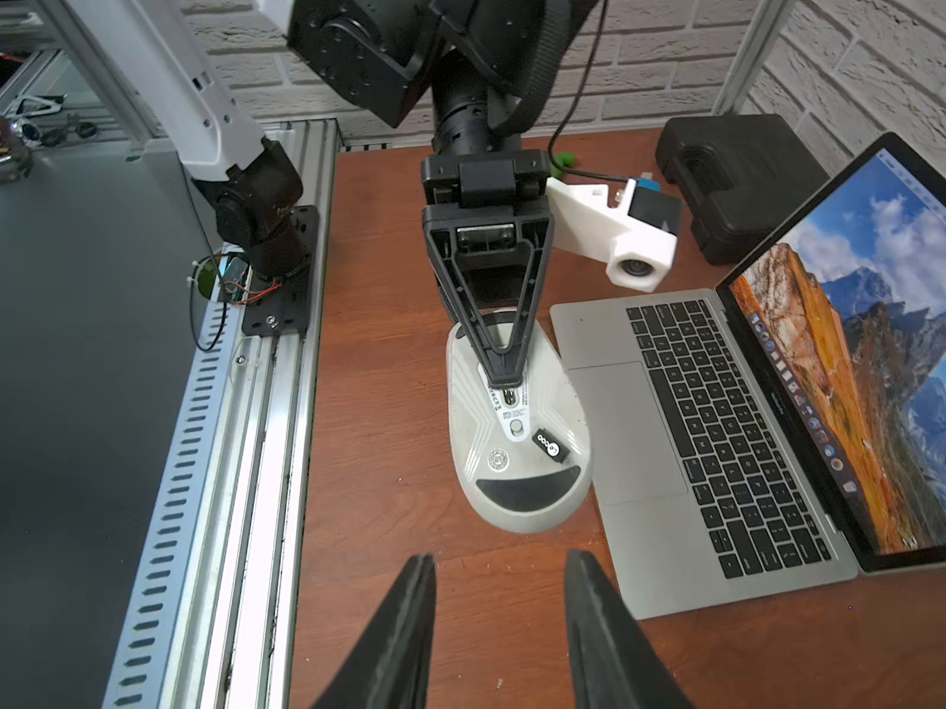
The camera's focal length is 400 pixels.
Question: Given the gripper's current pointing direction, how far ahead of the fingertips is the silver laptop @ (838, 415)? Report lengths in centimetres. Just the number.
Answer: 24.0

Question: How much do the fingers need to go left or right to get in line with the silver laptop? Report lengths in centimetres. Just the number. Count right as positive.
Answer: 30.7

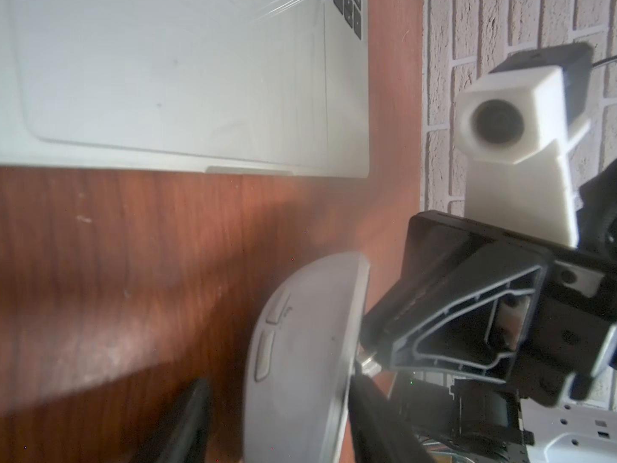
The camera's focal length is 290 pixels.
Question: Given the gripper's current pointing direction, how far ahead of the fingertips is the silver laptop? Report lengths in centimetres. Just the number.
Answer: 3.6

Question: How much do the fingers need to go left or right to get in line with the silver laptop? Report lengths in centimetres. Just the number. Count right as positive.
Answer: -2.5

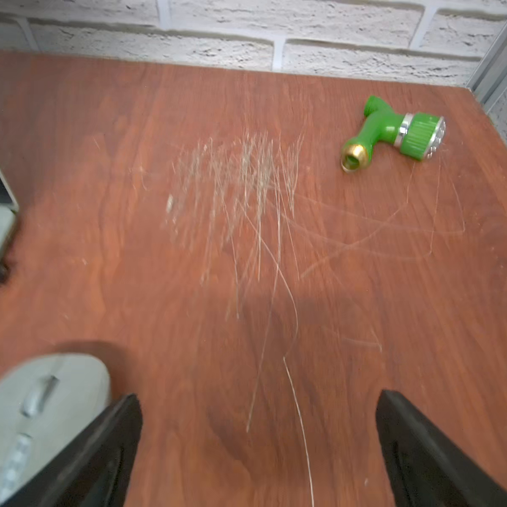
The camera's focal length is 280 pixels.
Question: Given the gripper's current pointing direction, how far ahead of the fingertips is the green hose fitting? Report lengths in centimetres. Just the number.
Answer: 22.5

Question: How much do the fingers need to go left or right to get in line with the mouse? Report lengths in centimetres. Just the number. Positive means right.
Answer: -10.6

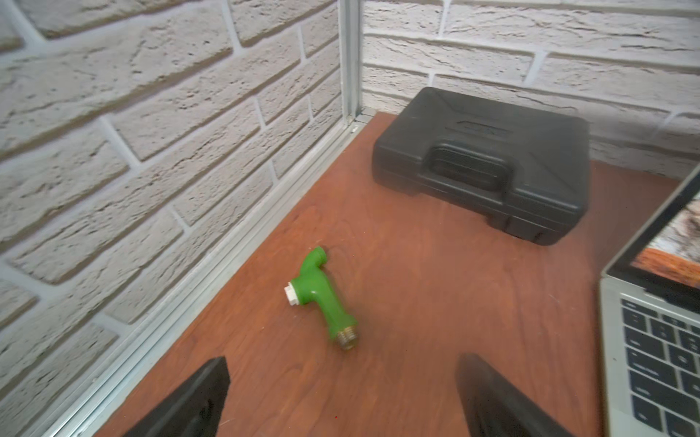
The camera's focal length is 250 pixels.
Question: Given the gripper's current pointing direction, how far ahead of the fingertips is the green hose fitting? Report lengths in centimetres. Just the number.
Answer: 13.7

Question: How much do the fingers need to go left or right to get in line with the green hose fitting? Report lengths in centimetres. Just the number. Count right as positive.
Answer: -3.6

